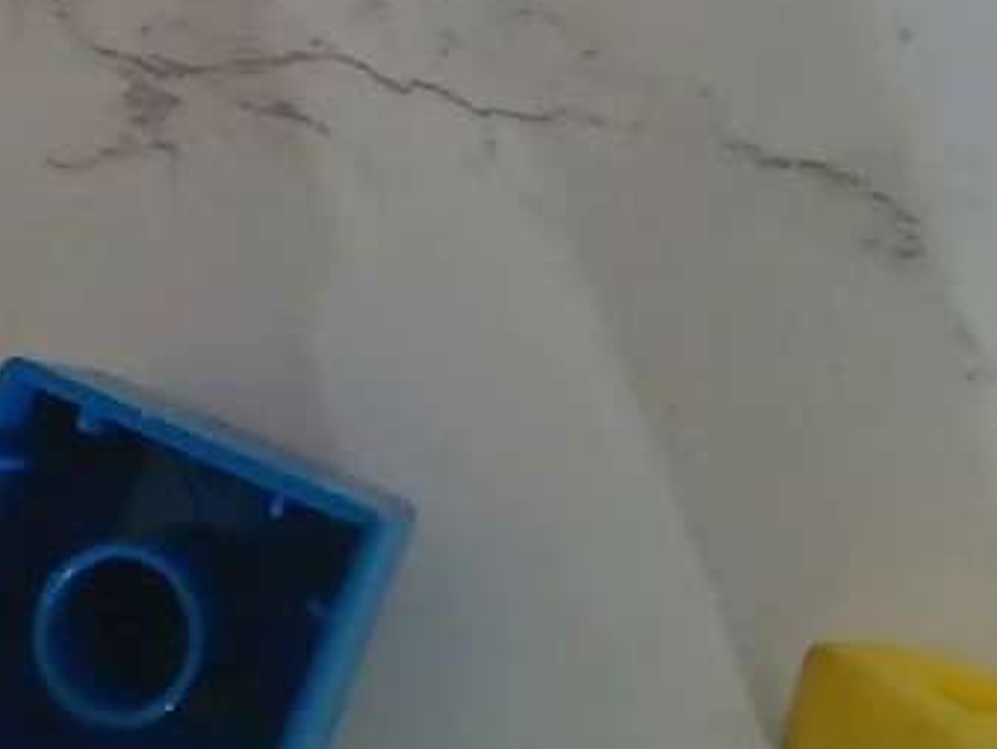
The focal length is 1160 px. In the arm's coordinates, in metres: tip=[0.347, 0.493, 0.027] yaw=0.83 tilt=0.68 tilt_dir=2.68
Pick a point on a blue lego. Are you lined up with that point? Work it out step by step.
Blue lego: at (140, 647)
Where the gripper would land if it went straight down: (337, 696)
Gap right in the image ~ -0.014 m
Gap up in the image ~ 0.005 m
Image right, in the arm's axes = (cos(yaw), sin(yaw)) = (cos(0.83), sin(0.83)) = (0.675, 0.738)
Image up, in the arm's axes = (-sin(yaw), cos(yaw)) = (-0.738, 0.675)
Move = gap right * image right + gap up * image up = -0.014 * (0.675, 0.738) + 0.005 * (-0.738, 0.675) = (-0.013, -0.007) m
Target = tip + move = (0.347, 0.493) + (-0.013, -0.007) = (0.334, 0.486) m
Distance to move = sqrt((-0.013)**2 + (-0.007)**2) = 0.015 m
Lined up (within 0.02 m)? 0.015 < 0.02, so yes
